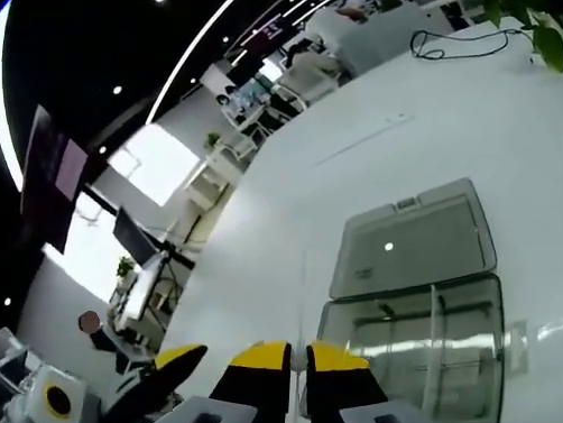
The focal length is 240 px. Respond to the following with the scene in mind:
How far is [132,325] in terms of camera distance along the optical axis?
2.020 meters

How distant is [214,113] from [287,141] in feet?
18.549

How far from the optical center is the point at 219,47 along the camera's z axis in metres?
4.576

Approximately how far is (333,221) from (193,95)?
649.8 centimetres

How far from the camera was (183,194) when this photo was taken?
4.864 m

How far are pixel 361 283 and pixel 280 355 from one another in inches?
6.05

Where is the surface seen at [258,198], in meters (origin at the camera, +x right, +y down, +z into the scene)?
(-0.068, -0.040, 0.700)

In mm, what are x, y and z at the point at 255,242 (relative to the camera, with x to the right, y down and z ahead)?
(-59, 69, 524)

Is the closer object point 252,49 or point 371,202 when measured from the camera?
point 371,202

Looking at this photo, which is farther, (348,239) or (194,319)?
(194,319)

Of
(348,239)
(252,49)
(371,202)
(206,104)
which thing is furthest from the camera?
(206,104)

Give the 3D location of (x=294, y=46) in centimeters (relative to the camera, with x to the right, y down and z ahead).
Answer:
(8.7, -157.0, 185.2)

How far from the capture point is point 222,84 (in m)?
5.086

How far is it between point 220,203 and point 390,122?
13.953ft

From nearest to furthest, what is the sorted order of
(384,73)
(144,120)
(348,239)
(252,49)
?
(348,239) → (384,73) → (252,49) → (144,120)

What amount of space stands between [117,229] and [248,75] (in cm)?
327.8

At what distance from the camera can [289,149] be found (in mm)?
796

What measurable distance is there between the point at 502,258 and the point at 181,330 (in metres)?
0.672

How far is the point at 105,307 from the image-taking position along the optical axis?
3.194 metres

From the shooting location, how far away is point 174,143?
16.431 ft

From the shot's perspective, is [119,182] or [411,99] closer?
[411,99]

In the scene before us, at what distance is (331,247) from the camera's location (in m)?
0.330

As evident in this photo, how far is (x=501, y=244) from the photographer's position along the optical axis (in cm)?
14.8
